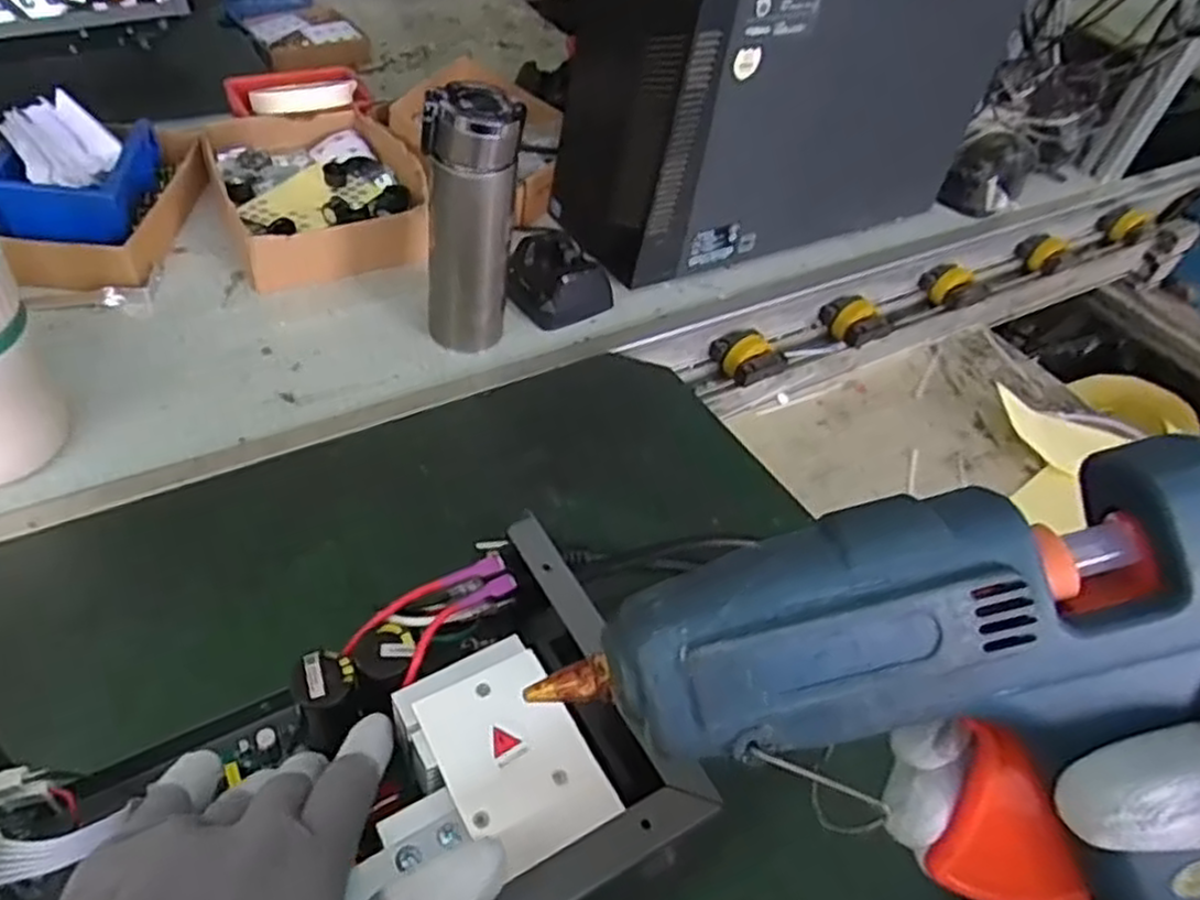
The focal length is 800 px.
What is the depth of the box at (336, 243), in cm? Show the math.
Edge pixels: (212, 192), (427, 192)
Real size: about 21.7 cm
Size in the image = 427 - 212 = 215 px
Distance = focal length * real size / size in the image = 800 * 21.7 / 215 = 80.7 cm
